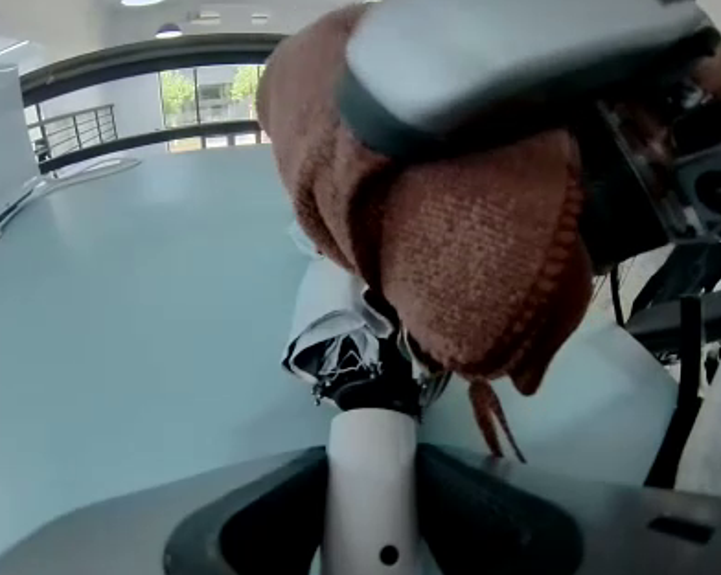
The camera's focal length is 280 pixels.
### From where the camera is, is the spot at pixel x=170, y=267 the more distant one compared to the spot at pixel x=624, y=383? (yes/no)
Yes.

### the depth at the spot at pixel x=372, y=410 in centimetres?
7.5 cm.

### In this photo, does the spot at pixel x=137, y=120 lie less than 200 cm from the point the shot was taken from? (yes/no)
No.

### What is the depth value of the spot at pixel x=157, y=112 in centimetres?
457.2 cm.

